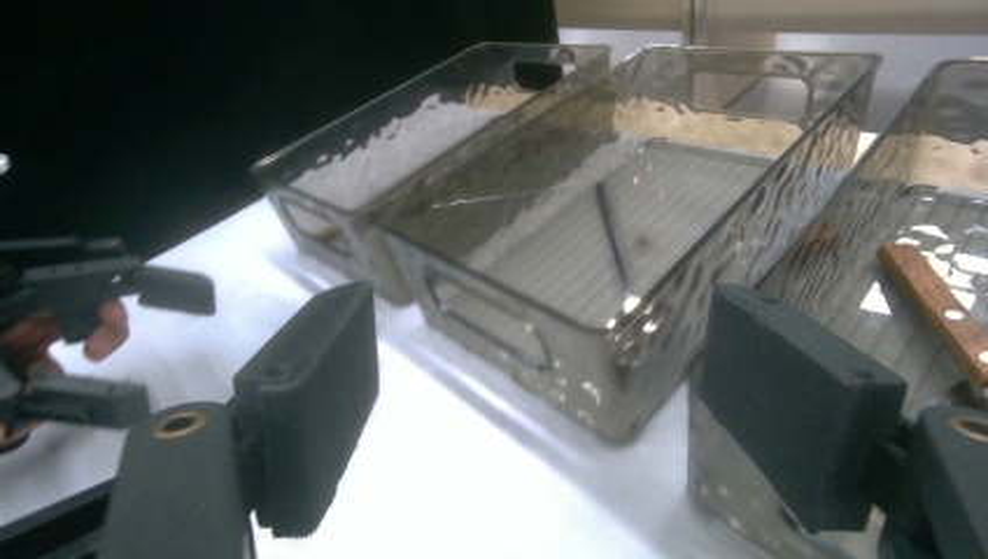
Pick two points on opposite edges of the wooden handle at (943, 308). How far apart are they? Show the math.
True size ~ 1.7 cm
Edge pixels: (927, 321), (957, 298)
Apparent size = sqrt((957 - 927)**2 + (321 - 298)**2) = 38 px
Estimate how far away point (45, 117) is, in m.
0.494
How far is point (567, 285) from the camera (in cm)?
31.1
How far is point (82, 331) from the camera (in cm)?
27.5
